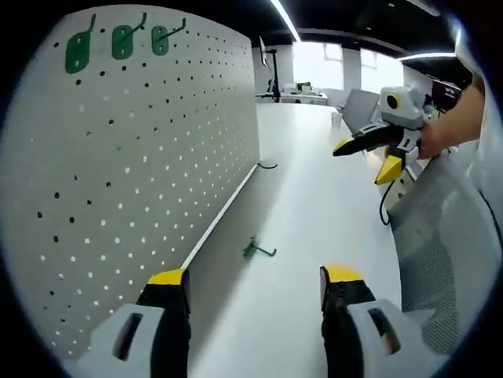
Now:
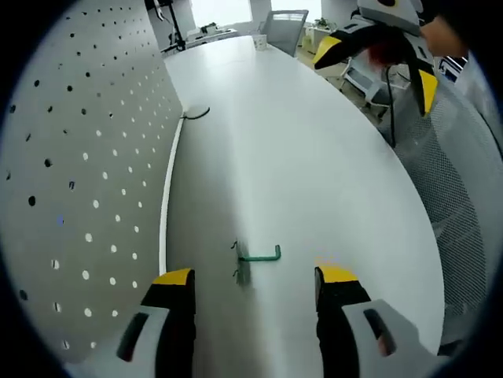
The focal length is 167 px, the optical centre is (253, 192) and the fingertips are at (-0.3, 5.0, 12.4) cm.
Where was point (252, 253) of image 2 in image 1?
[260, 246]
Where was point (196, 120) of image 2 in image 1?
[266, 169]
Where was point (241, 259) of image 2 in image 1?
[252, 245]
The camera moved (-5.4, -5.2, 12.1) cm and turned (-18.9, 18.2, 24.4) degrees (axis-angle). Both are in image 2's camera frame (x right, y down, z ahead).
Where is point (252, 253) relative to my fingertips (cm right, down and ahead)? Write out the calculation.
Match in image 1: (260, 246)
Lens distortion: small
Without the rotation = (260, 246) rotated by (18.9, -18.2, -24.4) degrees = (218, 195)
Disparity in y = 195 - 253 = -58 px
Pixels from centre = 195 - 192 = 3 px
Depth = (focal length · move down - pixels from centre · move ahead) / disparity = (167 · (-5.2) - 3 · 12.1) / (-58) = (-868.4 - 36.3) / (-58) = -904.7 / (-58) = 15.6 cm
Right of the camera ≈ -0.1 cm
Down from the camera ≈ 6.0 cm
Offset = (right, down, depth) - fingertips = (-0.1, 6.0, 15.6) - (-0.3, 5.0, 12.4) = (0.2, 1.0, 3.2) cm
Between the fingers? no
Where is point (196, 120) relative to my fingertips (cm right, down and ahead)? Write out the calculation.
Match in image 1: (266, 169)
Lens distortion: too large to triangulate
Depth by eye ≈ 28.2 cm
Right of the camera ≈ -10.8 cm
Down from the camera ≈ -13.7 cm
Offset = (right, down, depth) - fingertips = (-10.8, -13.7, 28.2) - (-0.3, 5.0, 12.4) = (-10.5, -18.7, 15.8) cm
Between the fingers? no
